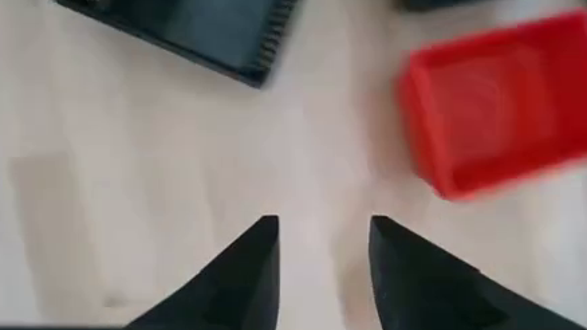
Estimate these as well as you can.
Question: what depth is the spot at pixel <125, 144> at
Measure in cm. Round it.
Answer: 33 centimetres

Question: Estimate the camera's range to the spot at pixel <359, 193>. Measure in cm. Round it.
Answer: 37 centimetres

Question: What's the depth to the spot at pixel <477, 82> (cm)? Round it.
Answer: 38 centimetres

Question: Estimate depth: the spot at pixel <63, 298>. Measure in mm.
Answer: 327 millimetres

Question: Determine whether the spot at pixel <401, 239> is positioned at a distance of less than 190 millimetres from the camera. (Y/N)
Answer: Y

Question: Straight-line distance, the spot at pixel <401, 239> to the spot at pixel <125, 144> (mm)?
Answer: 288 millimetres

